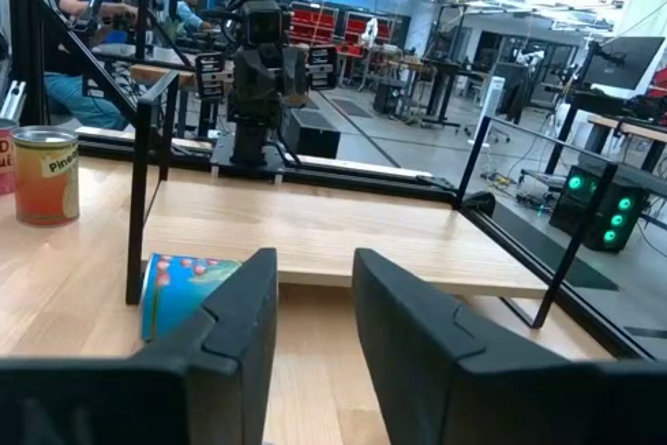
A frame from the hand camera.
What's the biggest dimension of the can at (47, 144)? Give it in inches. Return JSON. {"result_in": 4.3}
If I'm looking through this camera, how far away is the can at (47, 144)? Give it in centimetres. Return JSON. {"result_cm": 45.9}
